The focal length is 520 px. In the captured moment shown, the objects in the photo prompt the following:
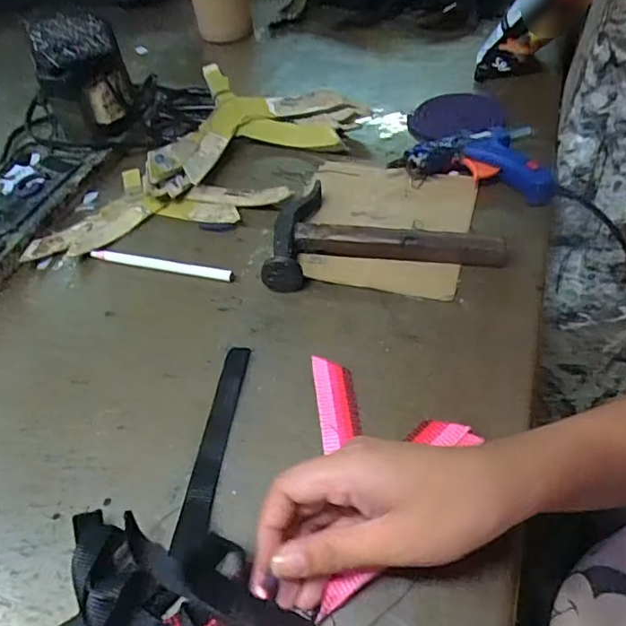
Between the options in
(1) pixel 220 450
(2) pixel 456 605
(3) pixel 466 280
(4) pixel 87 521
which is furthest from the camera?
(3) pixel 466 280

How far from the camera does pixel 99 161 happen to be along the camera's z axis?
556 mm

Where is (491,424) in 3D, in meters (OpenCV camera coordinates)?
(0.115, 0.073, 0.333)

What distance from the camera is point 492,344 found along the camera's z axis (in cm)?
37.7

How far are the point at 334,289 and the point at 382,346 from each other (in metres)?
0.071

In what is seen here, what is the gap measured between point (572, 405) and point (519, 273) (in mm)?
357

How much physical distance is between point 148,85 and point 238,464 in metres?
0.539

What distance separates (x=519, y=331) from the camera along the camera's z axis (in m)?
0.380

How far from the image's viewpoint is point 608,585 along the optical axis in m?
0.308

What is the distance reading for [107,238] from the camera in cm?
49.6

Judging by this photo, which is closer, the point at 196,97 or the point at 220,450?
the point at 220,450

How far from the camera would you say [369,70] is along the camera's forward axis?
0.706m

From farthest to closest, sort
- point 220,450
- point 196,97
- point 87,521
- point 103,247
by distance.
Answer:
point 196,97 > point 103,247 > point 220,450 > point 87,521

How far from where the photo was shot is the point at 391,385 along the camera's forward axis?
360mm

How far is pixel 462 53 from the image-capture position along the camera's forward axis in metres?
0.681

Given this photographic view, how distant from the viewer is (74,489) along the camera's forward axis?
329mm

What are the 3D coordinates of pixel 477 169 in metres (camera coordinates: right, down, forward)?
(0.151, -0.131, 0.480)

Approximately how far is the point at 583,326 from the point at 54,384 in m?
0.528

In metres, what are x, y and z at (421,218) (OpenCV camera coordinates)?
(0.098, -0.085, 0.471)

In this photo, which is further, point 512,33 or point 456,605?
point 512,33

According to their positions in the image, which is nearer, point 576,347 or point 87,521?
point 87,521

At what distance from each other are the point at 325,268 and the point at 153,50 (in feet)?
1.892

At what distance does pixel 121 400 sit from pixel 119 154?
1.034 ft
